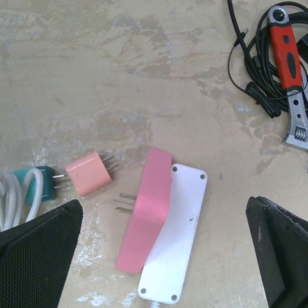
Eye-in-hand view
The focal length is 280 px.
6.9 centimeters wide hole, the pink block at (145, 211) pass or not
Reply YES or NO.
YES
